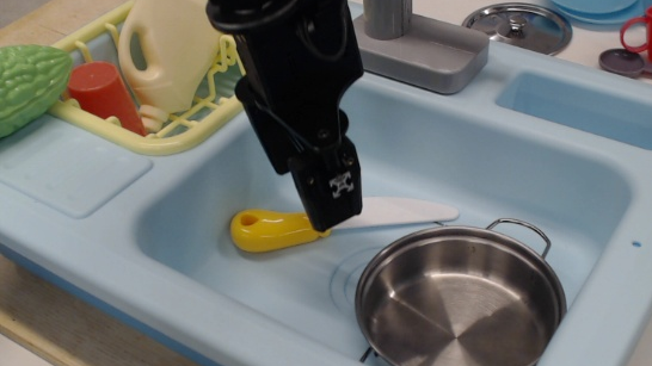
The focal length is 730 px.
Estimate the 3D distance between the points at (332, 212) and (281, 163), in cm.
5.9
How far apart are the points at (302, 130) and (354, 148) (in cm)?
2.5
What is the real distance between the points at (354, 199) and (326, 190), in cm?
2.8
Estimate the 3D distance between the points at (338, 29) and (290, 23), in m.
0.022
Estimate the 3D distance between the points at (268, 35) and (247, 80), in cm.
7.0
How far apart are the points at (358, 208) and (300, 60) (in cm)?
7.8
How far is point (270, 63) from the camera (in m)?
0.301
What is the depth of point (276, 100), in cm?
31.3
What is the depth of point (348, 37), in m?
0.311
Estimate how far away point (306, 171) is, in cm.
31.1
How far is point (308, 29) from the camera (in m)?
0.299
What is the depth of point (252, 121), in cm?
36.7
